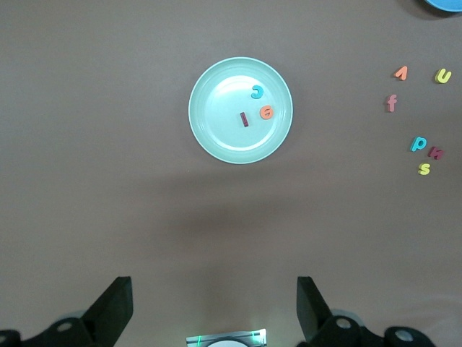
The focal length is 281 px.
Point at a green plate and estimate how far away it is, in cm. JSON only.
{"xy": [216, 129], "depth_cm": 55.4}
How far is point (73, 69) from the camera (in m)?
0.523
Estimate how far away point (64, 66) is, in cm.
52.2
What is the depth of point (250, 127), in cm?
55.6
